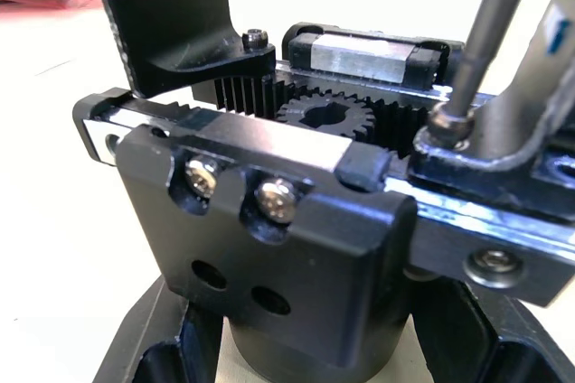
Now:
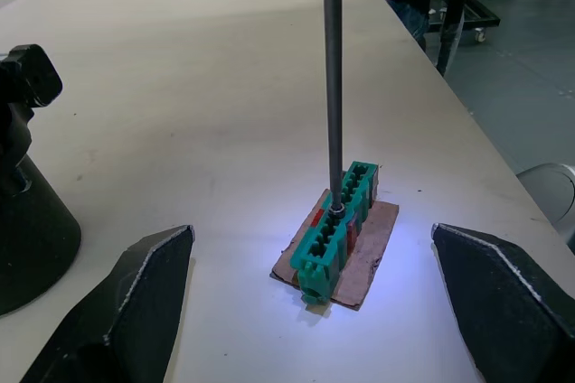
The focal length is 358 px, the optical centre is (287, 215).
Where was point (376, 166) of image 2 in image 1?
out of view
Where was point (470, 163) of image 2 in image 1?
out of view
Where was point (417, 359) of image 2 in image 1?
out of view
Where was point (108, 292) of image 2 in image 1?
on the gripper
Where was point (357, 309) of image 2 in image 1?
out of view
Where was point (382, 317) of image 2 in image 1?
out of view
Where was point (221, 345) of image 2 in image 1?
out of view
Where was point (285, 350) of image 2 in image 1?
out of view
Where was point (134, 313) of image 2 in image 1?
on the gripper
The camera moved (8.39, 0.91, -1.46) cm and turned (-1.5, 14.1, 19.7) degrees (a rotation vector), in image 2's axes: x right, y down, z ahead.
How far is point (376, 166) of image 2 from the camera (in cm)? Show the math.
In image 1: out of view, so can't triangulate
Depth ≈ 11.0 cm
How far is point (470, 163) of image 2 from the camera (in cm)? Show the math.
In image 1: out of view, so can't triangulate
Depth ≈ 13.2 cm
